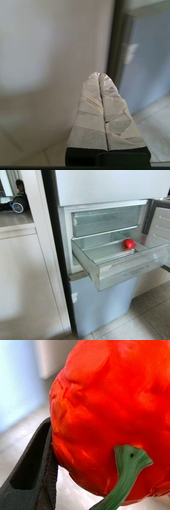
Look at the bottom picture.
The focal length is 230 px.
lens-to-pixel x=32, y=365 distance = 37.4 inches
lens-to-pixel x=81, y=505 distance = 41.3 inches
lens-to-pixel x=32, y=423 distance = 49.8 inches
lens-to-pixel x=6, y=352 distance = 32.1 inches
lens-to-pixel x=16, y=399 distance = 40.9 inches
lens-to-pixel x=47, y=374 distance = 42.4 inches
